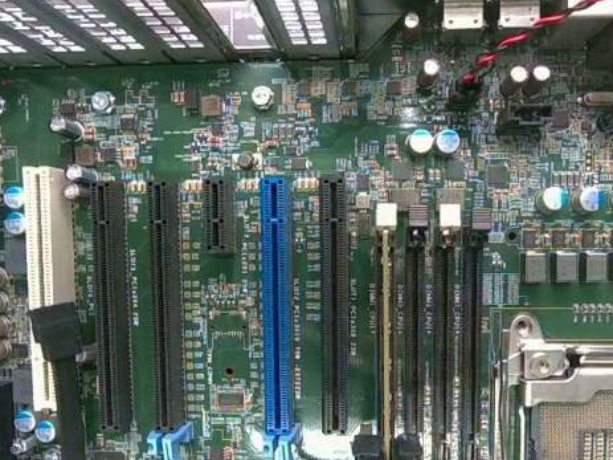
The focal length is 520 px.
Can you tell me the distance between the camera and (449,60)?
0.600 feet

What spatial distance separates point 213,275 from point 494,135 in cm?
11.2

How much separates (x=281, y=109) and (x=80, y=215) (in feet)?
0.274

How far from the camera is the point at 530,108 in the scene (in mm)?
170

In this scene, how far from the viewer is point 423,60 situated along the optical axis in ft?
0.607

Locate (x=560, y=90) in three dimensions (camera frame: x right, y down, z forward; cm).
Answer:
(8.9, -4.9, 17.9)

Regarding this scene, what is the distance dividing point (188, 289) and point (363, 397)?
7.5cm

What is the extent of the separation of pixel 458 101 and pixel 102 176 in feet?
0.427

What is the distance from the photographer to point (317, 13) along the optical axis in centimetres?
15.3

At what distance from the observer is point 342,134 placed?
18.8cm

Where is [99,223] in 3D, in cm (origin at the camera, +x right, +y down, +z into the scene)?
(-7.3, -0.2, 19.1)

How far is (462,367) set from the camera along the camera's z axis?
17.9 cm

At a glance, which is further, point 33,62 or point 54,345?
point 33,62

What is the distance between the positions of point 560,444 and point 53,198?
0.198 metres

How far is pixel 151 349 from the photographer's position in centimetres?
19.6

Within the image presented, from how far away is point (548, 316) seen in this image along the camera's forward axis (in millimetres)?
177

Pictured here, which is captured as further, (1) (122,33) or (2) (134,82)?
(2) (134,82)

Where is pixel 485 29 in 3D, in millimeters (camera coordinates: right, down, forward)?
(61, -68, 177)

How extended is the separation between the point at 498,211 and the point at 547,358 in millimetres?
54

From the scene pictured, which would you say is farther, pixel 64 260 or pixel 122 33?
pixel 64 260

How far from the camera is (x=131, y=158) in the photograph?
19.7cm
